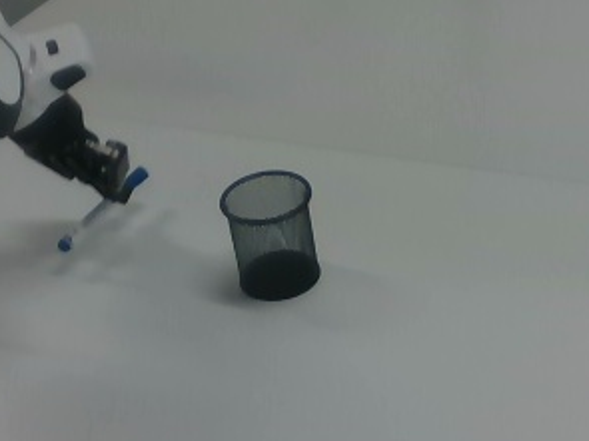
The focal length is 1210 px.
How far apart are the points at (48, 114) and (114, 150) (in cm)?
8.1
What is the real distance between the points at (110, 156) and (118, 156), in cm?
0.9
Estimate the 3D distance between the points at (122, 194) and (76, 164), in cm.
7.8
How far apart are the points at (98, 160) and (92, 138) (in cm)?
4.5
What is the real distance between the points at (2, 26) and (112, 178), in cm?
21.0
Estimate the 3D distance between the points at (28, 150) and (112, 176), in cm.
9.2
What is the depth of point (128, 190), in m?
1.308
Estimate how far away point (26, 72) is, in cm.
113.6
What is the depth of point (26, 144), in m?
1.193
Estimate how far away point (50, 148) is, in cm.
119.9
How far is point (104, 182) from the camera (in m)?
1.274
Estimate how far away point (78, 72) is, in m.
1.152
